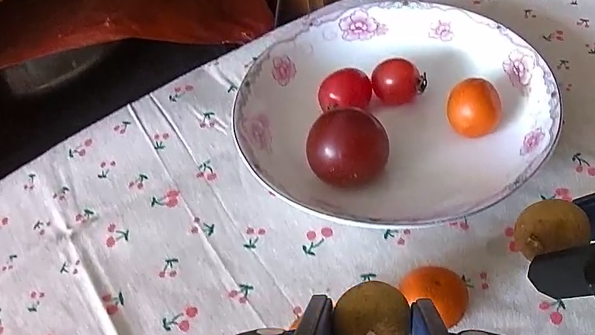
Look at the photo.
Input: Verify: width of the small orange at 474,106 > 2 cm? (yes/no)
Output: yes
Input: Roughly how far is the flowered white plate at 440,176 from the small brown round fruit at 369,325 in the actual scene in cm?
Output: 13.7 cm
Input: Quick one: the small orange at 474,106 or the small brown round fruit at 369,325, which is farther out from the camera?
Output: the small orange
